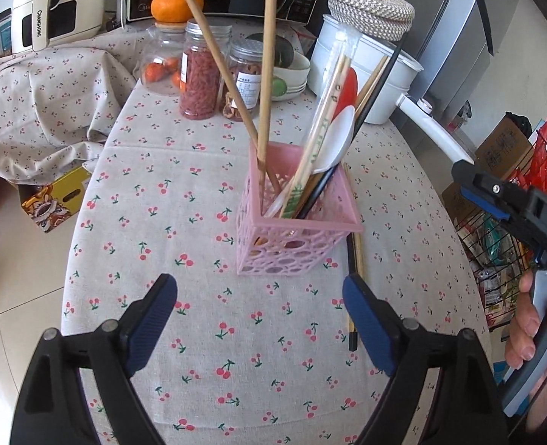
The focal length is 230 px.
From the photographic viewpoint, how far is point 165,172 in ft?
0.803

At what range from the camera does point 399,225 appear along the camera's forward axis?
31.1 cm

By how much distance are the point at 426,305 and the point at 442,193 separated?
3.574 ft

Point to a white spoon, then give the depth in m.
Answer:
(339, 140), 0.145 m

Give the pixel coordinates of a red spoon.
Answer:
[346,86]

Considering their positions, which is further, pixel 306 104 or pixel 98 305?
pixel 306 104

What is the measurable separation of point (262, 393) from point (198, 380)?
0.055 metres

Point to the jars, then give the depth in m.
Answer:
(201, 79), 0.249 m

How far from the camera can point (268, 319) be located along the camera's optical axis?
0.649ft

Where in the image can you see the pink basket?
[291, 238]

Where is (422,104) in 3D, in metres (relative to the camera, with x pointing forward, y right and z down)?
(0.345, 0.297, -0.225)

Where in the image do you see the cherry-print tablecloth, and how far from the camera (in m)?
[201, 356], 0.164 m

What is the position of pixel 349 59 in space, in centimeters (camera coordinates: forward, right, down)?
(11.7, 5.1, -10.3)

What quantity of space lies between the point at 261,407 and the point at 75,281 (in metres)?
0.203

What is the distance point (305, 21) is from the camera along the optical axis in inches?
17.18

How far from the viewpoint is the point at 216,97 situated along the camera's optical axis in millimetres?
290

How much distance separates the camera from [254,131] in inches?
5.95

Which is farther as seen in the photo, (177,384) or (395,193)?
(395,193)

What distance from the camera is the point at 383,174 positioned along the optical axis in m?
0.365

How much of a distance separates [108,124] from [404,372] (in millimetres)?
575

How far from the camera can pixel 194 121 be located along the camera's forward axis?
0.989 ft

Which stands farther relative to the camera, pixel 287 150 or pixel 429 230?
pixel 429 230
